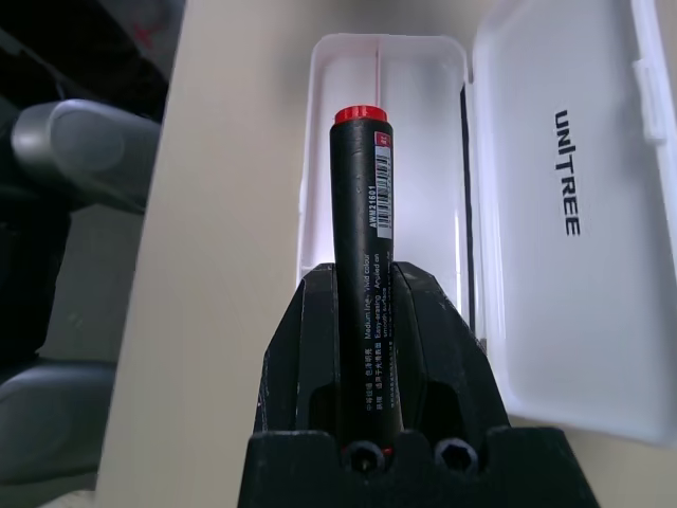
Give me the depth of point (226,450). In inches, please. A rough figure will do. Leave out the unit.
7

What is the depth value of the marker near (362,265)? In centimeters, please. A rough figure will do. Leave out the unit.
12

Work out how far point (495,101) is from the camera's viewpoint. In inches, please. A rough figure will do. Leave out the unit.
8

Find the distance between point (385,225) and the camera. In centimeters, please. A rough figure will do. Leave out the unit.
12

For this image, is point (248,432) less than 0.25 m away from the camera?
yep

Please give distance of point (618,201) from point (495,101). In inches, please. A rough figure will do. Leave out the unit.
4

